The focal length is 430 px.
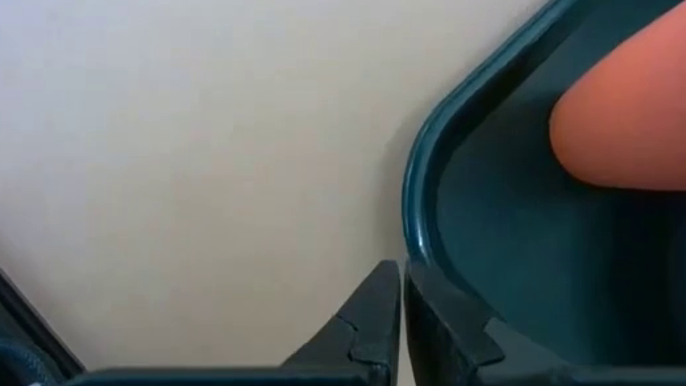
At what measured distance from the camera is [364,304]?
7.8cm

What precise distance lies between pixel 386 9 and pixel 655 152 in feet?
0.428

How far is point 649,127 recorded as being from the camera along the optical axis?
0.143 meters

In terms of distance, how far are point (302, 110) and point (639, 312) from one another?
0.191 m

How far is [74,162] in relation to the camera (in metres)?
0.180

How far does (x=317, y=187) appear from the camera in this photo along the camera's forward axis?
19.4 cm

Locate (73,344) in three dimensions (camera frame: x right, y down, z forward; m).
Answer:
(-0.109, 0.061, 0.174)

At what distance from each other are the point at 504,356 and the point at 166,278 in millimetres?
157

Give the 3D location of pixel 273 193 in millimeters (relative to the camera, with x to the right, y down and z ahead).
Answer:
(-31, 0, 191)

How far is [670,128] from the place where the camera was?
0.135 m

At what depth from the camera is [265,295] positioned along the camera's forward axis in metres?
0.186

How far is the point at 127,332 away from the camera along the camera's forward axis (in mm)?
177

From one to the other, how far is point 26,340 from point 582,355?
0.238 metres

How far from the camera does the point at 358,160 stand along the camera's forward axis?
0.648 feet

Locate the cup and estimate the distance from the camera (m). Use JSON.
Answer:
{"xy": [676, 108], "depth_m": 0.132}
